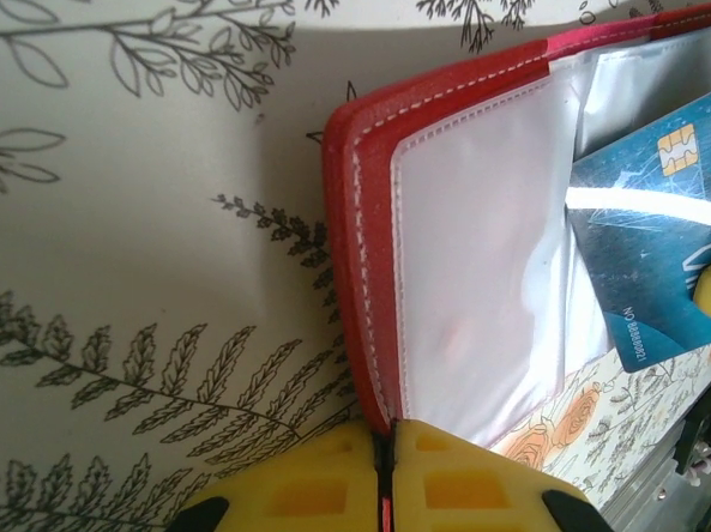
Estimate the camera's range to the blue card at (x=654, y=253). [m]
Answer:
0.127 m
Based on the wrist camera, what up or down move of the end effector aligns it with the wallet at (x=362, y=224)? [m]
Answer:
0.047 m up
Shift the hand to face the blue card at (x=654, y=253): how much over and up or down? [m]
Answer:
0.074 m to the right / 0.021 m up
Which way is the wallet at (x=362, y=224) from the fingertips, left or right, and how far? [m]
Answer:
0.004 m to the left
